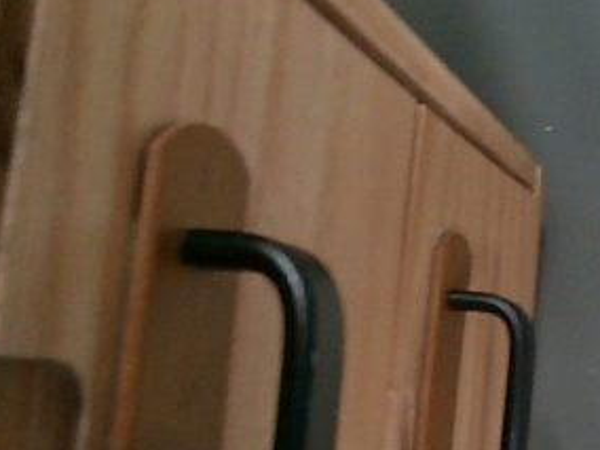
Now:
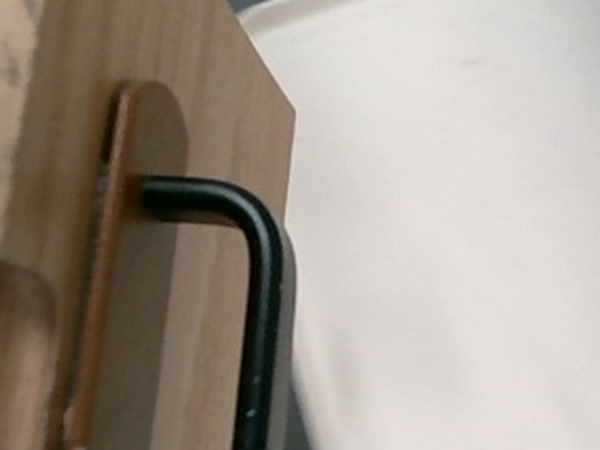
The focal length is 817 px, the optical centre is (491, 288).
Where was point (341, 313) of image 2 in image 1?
out of view
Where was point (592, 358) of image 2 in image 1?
out of view
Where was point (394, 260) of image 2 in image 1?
out of view
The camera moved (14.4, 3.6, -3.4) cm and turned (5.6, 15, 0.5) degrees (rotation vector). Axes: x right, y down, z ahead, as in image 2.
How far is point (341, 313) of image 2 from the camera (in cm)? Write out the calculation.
Same point in image 1: out of view, so can't triangulate
Depth by eye ≈ 43.7 cm
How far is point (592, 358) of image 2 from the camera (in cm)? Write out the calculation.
Same point in image 1: out of view, so can't triangulate
Depth by eye ≈ 42.6 cm
